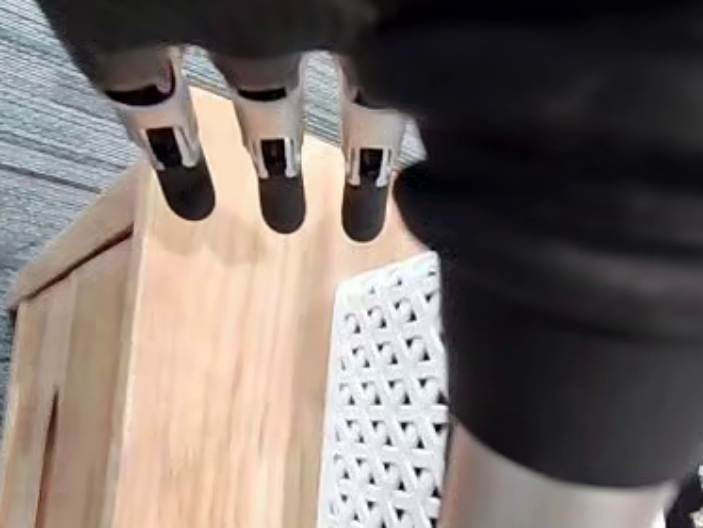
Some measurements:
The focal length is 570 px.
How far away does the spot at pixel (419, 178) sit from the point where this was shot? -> 6.3 cm
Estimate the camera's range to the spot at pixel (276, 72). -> 12.4 cm
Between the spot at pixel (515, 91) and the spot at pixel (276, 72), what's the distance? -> 8.6 cm
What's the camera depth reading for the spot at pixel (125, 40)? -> 6.8 cm
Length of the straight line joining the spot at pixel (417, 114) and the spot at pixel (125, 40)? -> 3.6 cm
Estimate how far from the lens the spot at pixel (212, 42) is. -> 6.6 cm
